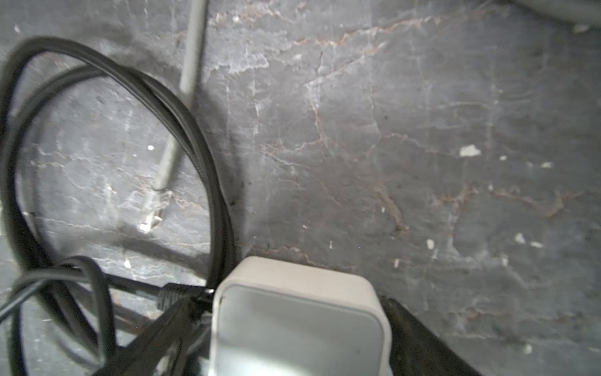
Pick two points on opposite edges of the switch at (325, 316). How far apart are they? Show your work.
True size ~ 6.7 cm
Edge pixels: (213, 316), (386, 316)
Size in the image = 386 - 213 = 173 px
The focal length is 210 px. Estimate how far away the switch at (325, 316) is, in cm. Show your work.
Depth = focal length * true size / size in the image = 210 * 6.7 / 173 = 8.1 cm
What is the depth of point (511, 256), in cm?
8.4
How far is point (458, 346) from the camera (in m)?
0.091
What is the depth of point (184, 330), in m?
0.085
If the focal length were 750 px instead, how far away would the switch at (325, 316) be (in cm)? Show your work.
Depth = focal length * true size / size in the image = 750 * 6.7 / 173 = 29.0 cm
